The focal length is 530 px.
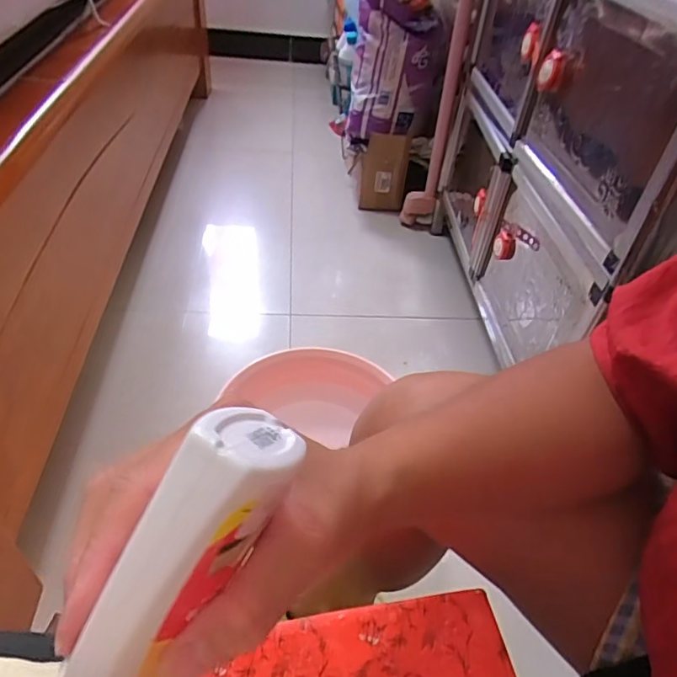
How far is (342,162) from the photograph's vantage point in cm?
157.1

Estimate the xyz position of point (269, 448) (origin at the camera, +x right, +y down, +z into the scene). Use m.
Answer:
(-0.021, 0.033, 0.159)

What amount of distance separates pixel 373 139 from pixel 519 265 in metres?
0.68

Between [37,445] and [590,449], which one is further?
[37,445]

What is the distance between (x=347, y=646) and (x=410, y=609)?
42 mm

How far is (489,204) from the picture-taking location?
0.99 metres

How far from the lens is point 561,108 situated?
0.74 meters

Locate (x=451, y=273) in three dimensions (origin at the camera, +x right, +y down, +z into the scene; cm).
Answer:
(30.8, -17.8, 144.7)

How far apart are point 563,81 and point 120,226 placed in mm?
1040

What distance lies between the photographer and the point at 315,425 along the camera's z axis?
3.086 ft

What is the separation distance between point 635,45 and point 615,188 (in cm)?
16.1

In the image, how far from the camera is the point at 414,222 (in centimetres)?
149.5

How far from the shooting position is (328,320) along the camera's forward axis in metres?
1.18

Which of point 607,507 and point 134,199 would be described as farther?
point 134,199

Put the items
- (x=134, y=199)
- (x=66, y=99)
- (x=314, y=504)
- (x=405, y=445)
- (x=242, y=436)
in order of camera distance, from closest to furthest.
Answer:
(x=242, y=436), (x=314, y=504), (x=405, y=445), (x=66, y=99), (x=134, y=199)

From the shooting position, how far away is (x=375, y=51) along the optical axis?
1.32 meters

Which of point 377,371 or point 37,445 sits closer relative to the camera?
point 37,445

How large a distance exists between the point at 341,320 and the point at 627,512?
2.889 ft

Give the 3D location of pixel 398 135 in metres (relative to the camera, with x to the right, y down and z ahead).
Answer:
(0.155, -0.521, 1.367)

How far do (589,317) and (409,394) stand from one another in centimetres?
40.5

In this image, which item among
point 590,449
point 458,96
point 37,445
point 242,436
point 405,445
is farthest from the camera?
point 458,96

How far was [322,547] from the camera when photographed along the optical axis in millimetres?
180

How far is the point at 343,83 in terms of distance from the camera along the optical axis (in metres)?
1.55
